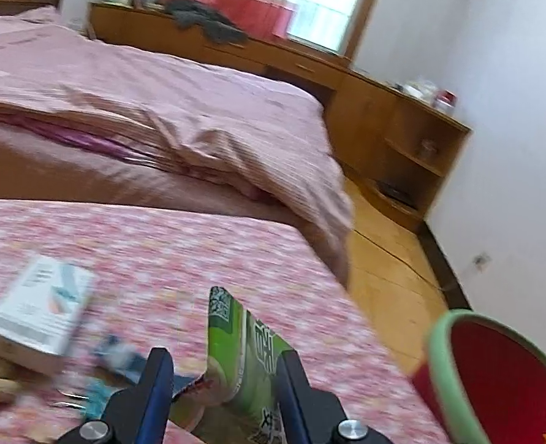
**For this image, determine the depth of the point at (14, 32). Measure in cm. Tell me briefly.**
The point at (14, 32) has a depth from the camera of 147.6 cm.

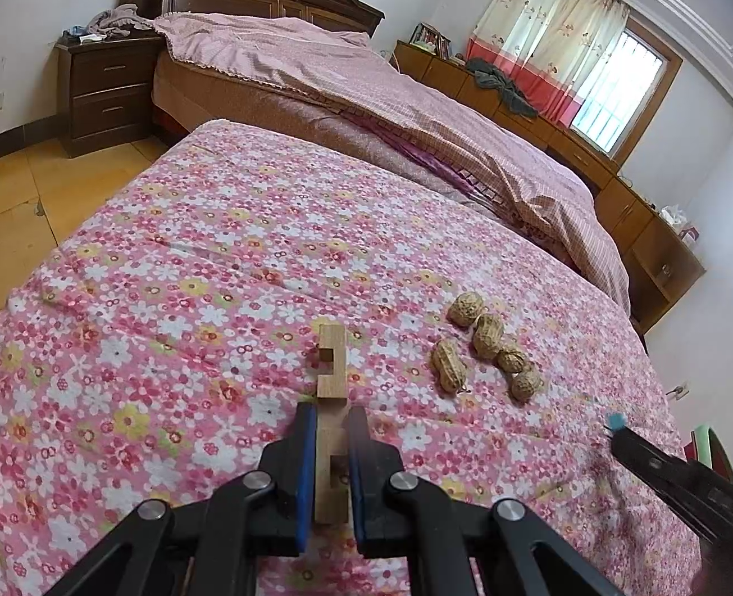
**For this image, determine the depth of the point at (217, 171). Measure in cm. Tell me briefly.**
The point at (217, 171) has a depth from the camera of 21.5 cm.

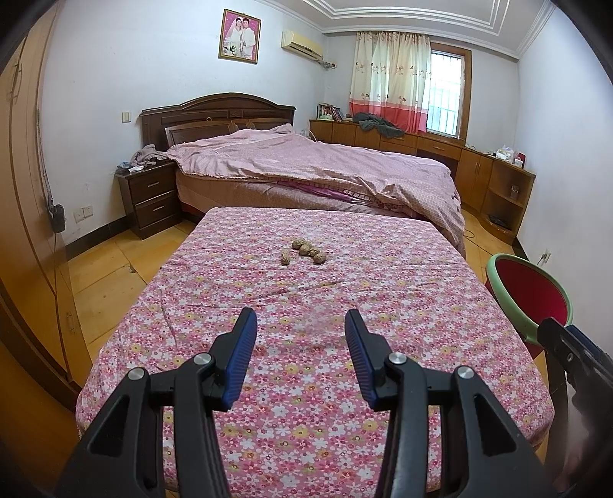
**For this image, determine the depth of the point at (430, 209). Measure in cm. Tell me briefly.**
The point at (430, 209) has a depth from the camera of 77.6 cm.

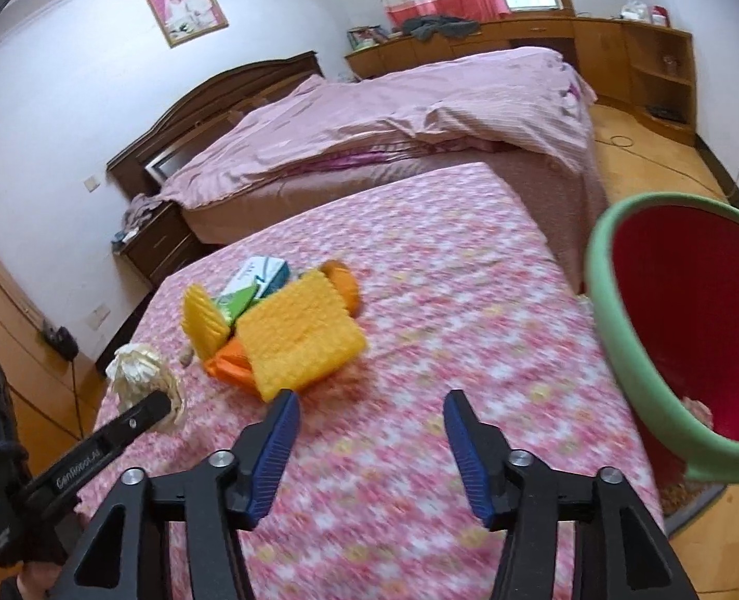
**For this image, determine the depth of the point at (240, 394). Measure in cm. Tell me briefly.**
The point at (240, 394) has a depth from the camera of 24.2 cm.

